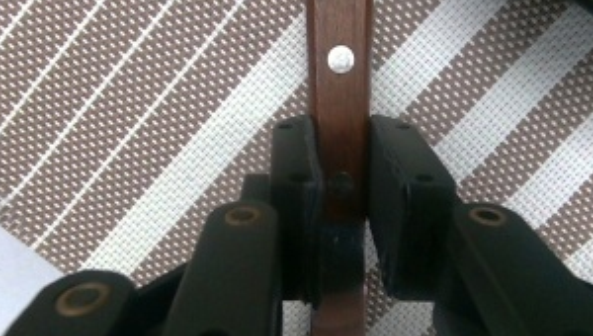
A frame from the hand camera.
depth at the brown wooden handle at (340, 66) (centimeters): 9
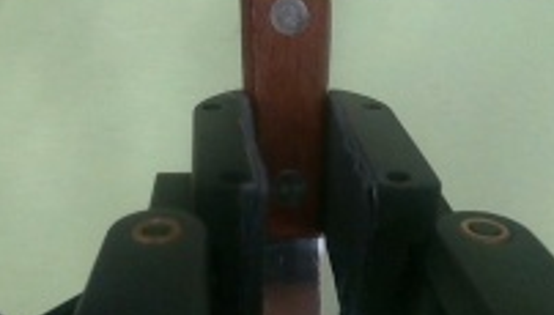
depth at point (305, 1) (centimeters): 10
